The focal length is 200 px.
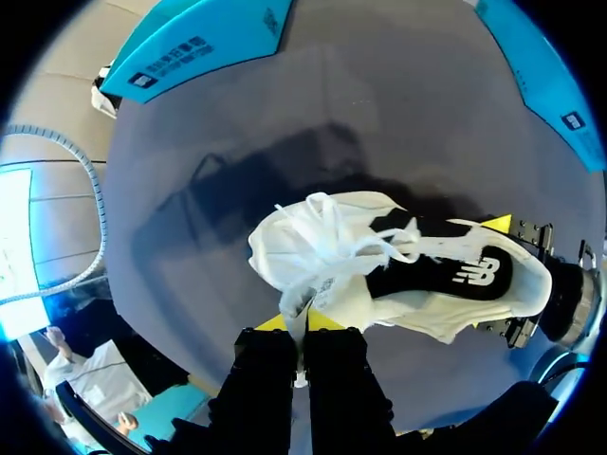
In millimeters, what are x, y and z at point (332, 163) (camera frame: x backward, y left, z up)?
(-207, -33, 75)

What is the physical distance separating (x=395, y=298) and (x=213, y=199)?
247mm

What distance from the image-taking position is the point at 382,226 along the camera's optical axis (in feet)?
0.47

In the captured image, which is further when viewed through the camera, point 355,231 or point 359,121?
point 359,121

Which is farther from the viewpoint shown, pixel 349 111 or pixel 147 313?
pixel 147 313

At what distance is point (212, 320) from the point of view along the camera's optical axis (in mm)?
284

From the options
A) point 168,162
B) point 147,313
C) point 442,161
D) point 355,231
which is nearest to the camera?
point 355,231

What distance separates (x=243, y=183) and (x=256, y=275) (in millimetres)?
117

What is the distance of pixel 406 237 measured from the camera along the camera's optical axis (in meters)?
0.13

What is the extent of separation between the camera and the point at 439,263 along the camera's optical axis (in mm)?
157

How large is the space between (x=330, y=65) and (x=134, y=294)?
2.075 ft

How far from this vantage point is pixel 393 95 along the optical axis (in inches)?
6.91

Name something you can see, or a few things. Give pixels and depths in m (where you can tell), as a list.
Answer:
- dark insole [441,277]: 0.152 m
- white laces [379,248]
- tongue [301,289]

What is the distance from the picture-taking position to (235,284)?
260 mm

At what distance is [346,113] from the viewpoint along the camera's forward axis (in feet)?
0.64

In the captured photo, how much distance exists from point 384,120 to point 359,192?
9.2cm

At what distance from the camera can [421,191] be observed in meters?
0.18

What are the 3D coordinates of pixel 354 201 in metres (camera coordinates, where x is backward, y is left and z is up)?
(-0.179, -0.048, 0.028)
